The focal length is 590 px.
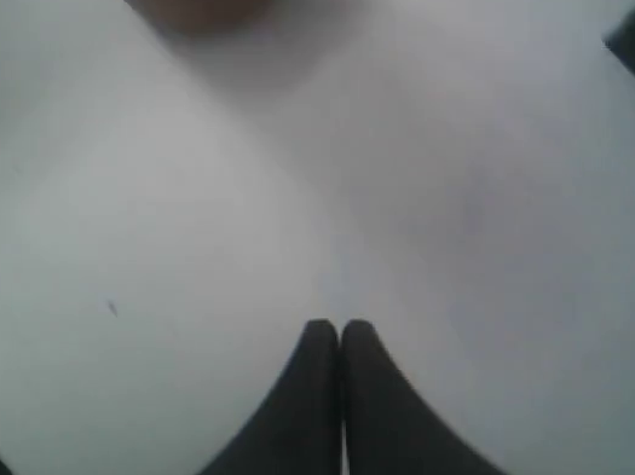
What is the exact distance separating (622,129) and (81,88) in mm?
260

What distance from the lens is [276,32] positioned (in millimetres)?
296

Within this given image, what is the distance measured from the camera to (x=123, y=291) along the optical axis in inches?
10.58

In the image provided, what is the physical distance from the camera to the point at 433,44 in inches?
11.64

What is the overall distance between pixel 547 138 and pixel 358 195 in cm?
9.4

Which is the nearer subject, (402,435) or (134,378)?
(402,435)

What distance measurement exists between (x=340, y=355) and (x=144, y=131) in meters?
0.210

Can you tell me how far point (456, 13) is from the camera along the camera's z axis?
30.0 cm

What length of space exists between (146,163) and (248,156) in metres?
0.048

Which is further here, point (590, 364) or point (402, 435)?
point (590, 364)

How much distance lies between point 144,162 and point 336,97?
97mm

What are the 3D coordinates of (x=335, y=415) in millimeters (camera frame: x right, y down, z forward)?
(3, 29, 96)

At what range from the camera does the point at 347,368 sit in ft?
0.333

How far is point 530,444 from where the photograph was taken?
25.3 cm

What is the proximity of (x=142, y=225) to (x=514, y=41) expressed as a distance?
201mm

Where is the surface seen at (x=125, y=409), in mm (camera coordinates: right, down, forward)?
(-82, 73, 258)

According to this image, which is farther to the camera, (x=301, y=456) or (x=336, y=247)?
(x=336, y=247)

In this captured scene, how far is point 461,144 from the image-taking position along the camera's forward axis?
0.925 ft

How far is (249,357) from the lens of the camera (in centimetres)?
26.1

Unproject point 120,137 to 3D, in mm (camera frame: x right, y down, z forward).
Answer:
(-93, -48, 285)

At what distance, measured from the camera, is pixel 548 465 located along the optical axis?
25.1cm
